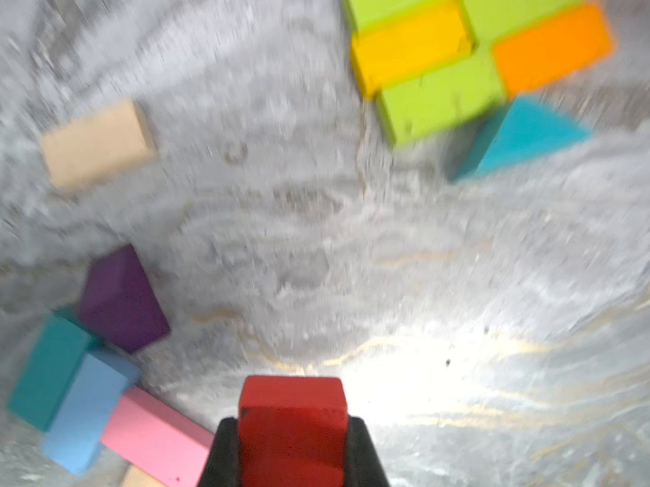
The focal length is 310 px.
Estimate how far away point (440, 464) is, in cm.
18.1
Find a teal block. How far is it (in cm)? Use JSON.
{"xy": [525, 132], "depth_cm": 15.0}
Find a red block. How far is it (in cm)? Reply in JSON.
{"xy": [294, 411], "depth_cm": 8.0}
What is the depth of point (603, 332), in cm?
17.6
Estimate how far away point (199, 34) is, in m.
0.190
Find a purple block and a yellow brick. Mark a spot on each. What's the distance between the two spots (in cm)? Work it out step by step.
Purple block: at (118, 309), depth ≈ 16.8 cm
Yellow brick: at (423, 41), depth ≈ 16.9 cm
Gap across the image ≈ 21.4 cm
Depth gap = 16.9 − 16.8 = 0.1 cm
Straight-line distance = √(gap across the image² + depth gap²) = √(21.4² + 0.1²) = 21.4 cm
